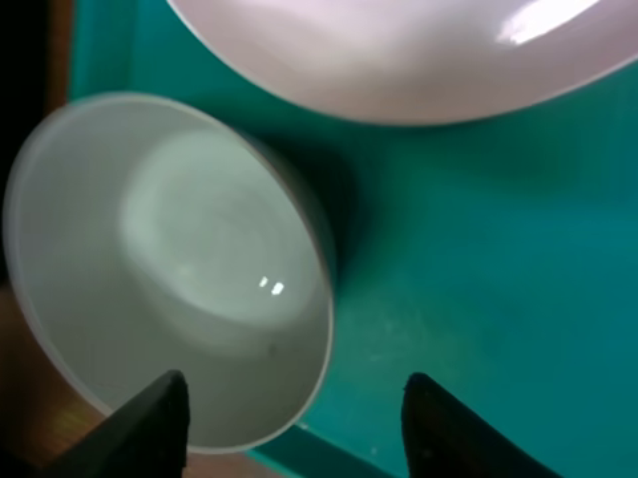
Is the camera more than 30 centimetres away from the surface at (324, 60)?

no

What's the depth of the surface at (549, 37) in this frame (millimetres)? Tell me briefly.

The z-distance from the camera to the surface at (549, 37) is 122 millimetres.

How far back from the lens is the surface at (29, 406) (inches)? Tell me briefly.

Looking through the camera, the surface at (29, 406) is about 10.0 inches away.

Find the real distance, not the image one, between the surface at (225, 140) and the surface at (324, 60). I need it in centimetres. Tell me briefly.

The distance separating the surface at (225, 140) and the surface at (324, 60) is roughly 4.5 centimetres.

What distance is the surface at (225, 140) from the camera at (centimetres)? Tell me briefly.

Measured from the camera, the surface at (225, 140) is 15.6 centimetres away.

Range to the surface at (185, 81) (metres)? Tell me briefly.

The surface at (185, 81) lies at roughly 0.163 metres from the camera.

